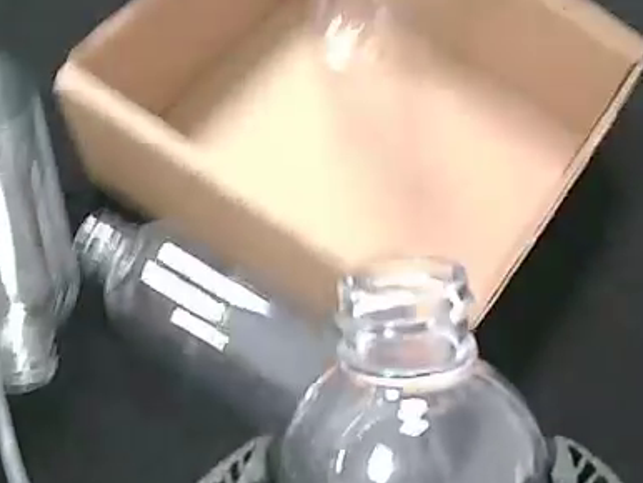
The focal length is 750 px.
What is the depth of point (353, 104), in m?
0.325
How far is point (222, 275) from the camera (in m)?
0.255
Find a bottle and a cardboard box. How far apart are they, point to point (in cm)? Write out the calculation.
Bottle: at (190, 310), depth ≈ 24.9 cm
Cardboard box: at (209, 114), depth ≈ 31.1 cm
Offset across the image ≈ 8.5 cm
Depth offset = 31.1 - 24.9 = 6.2 cm
Total distance = √(offset across the image² + depth offset²) = √(8.5² + 6.2²) = 10.5 cm
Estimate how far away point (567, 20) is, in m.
0.293
